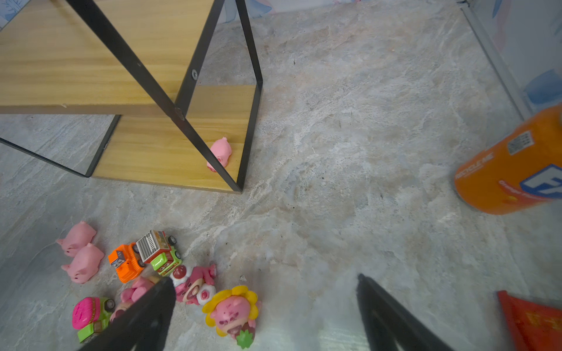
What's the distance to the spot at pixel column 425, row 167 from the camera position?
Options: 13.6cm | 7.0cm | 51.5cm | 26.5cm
26.5cm
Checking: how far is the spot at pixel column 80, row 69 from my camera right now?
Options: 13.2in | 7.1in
7.1in
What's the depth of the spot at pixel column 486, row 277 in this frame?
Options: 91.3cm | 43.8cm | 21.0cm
21.0cm
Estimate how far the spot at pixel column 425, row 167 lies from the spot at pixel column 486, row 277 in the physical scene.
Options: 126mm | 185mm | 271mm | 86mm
126mm
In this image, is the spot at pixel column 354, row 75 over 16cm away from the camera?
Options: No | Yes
Yes
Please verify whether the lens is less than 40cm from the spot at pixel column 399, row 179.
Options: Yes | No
Yes
